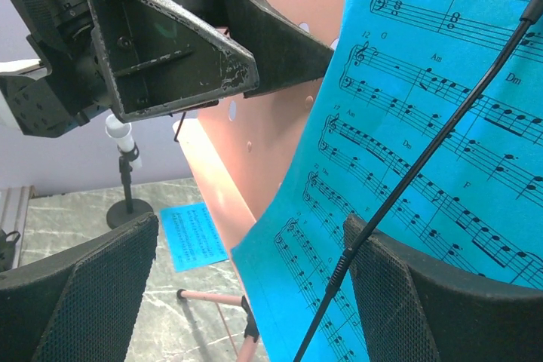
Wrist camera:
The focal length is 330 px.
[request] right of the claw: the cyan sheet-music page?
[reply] Yes
